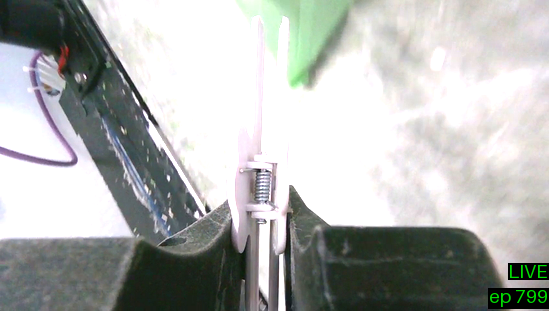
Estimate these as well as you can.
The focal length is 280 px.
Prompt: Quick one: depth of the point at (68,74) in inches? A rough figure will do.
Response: 14

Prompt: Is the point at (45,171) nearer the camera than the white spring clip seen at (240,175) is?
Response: no

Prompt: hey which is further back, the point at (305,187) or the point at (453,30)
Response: point at (305,187)

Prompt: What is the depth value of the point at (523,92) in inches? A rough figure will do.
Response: 6

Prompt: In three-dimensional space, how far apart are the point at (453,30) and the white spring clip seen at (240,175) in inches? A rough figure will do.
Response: 6

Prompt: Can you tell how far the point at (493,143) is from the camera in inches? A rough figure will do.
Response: 6

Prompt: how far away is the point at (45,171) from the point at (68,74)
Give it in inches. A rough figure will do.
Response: 7

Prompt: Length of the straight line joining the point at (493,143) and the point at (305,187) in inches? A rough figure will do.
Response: 5

